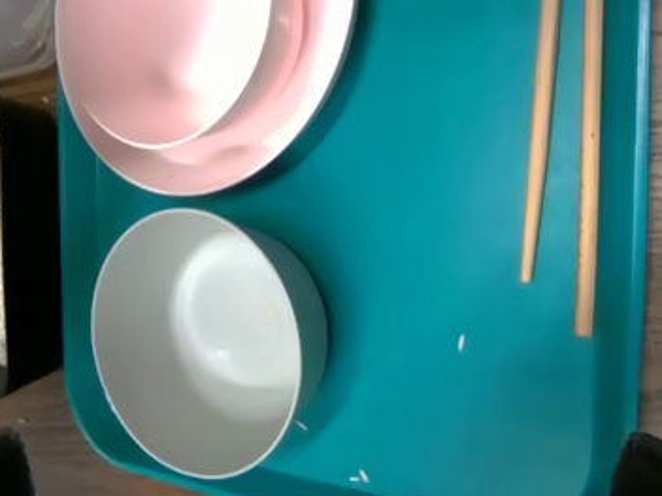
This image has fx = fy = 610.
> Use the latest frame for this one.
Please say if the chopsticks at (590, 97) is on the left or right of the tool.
right
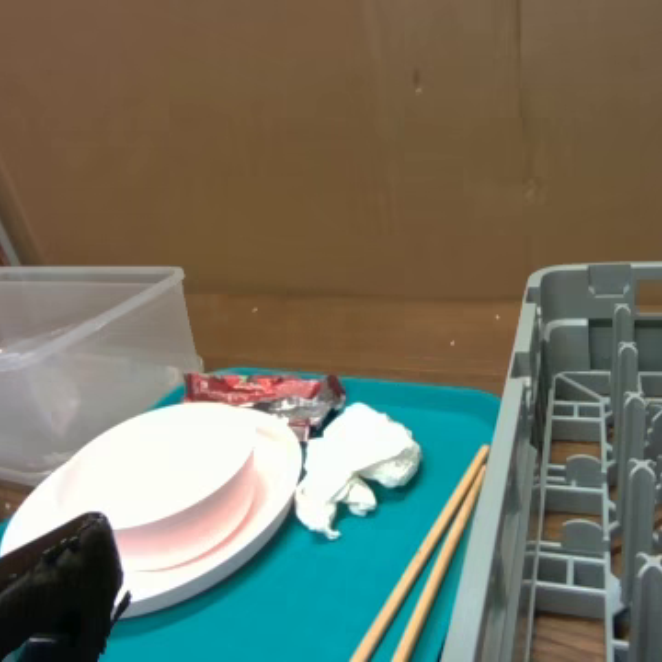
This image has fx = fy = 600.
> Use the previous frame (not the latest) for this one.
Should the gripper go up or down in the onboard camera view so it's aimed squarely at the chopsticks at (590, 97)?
up
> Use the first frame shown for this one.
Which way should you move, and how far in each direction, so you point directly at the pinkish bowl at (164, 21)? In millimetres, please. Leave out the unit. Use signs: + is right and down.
[-82, -43]
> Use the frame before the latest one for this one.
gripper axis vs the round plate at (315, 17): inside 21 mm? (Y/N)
N.
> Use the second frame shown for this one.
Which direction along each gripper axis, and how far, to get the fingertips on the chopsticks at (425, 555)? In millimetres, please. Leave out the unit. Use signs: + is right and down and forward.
[+13, +178, +174]
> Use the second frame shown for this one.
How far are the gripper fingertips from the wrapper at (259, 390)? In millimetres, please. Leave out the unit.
397
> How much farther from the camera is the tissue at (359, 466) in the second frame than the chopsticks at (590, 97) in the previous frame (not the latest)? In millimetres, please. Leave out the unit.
138
